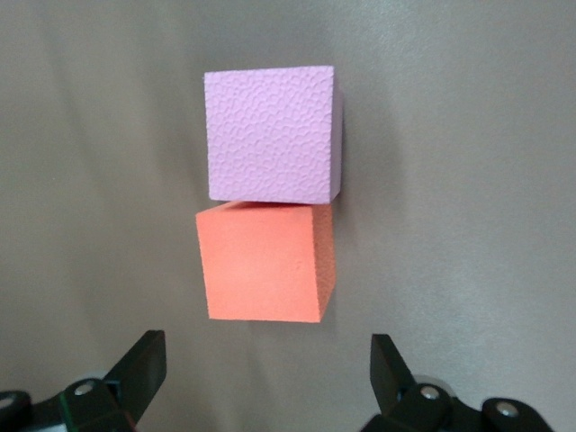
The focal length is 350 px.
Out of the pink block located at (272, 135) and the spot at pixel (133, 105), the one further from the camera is the spot at pixel (133, 105).
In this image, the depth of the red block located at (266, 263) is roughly eighteen centimetres.
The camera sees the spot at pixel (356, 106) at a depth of twenty-one centimetres.
